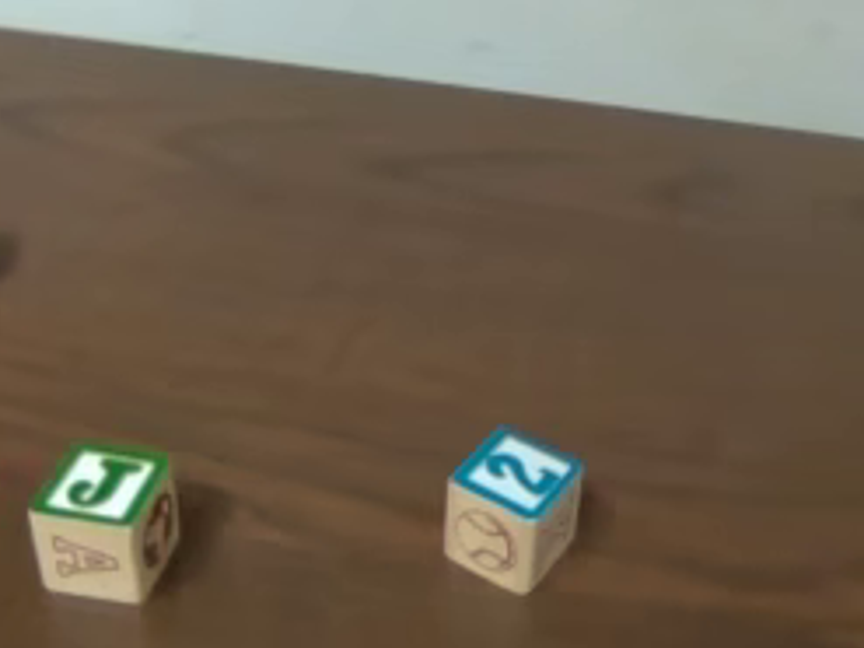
In a horizontally flipped copy of this photo, which side would the green block at (106, 527) be on compared with the blue block at (515, 495), left or right? -> right
To push the blue block at (515, 495) closer to the green block at (106, 527), which way in the camera image should the gripper shove it, left or right? -> left
